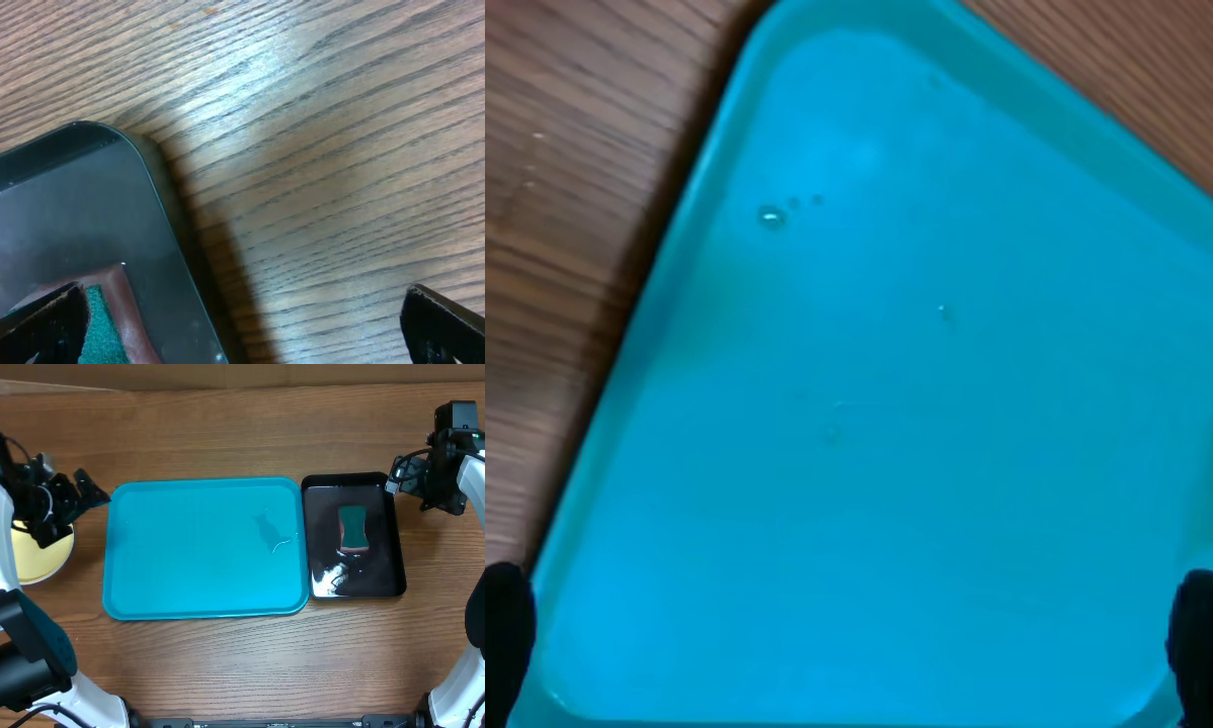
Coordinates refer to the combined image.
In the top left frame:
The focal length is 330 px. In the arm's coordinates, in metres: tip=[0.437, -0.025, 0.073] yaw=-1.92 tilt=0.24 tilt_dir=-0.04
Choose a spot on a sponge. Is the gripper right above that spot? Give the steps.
Sponge: pixel (101, 324)
Going straight down, the gripper lands at: (255, 218)
Error right in the picture ≈ -0.074 m
Error up in the picture ≈ -0.048 m
Picture right, in the arm's axes = (cos(yaw), sin(yaw)) = (cos(-1.92), sin(-1.92)) = (-0.342, -0.940)
Picture up, in the arm's axes = (-sin(yaw), cos(yaw)) = (0.940, -0.342)
Move = error right * picture right + error up * picture up = -0.074 * (-0.342, -0.940) + (-0.048) * (0.940, -0.342) = (-0.020, 0.086) m
Goal = tip + move = (0.437, -0.025) + (-0.020, 0.086) = (0.417, 0.061) m
Distance to move = sqrt((-0.020)^2 + 0.086^2) = 0.088 m
Lined up (within 0.02 m)? 0.088 >= 0.02, so no
